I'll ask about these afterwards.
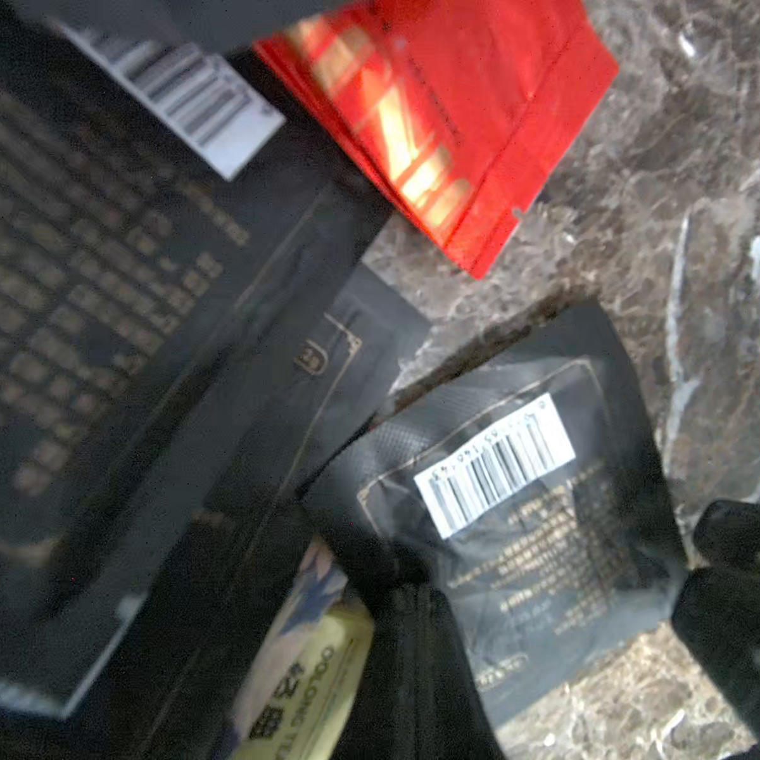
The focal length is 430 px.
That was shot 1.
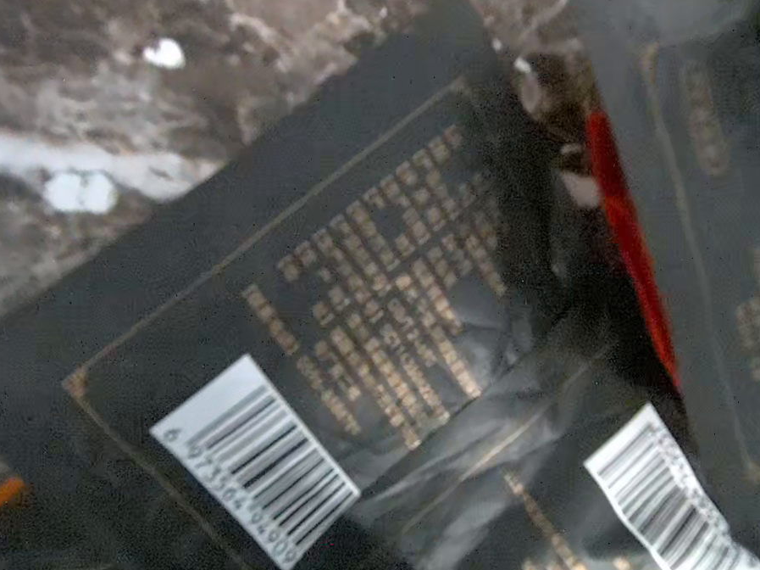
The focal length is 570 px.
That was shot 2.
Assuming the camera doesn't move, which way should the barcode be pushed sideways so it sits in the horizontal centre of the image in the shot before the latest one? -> left
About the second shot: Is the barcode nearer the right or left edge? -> left
